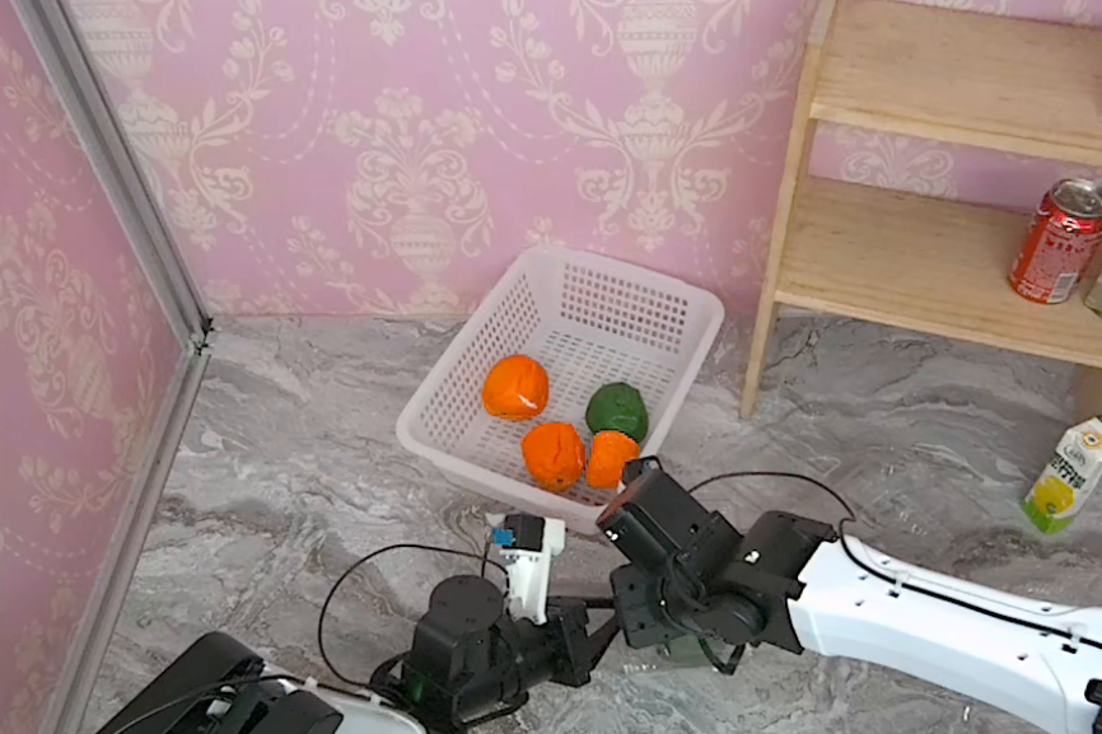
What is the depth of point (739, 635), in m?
0.606
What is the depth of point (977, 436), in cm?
111.8
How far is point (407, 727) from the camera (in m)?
0.661
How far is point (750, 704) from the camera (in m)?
0.909
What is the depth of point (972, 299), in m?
0.956
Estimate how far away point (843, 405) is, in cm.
114.5
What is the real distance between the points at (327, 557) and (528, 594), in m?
0.301
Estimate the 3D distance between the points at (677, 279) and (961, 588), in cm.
65.7
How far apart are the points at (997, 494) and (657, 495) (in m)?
0.580
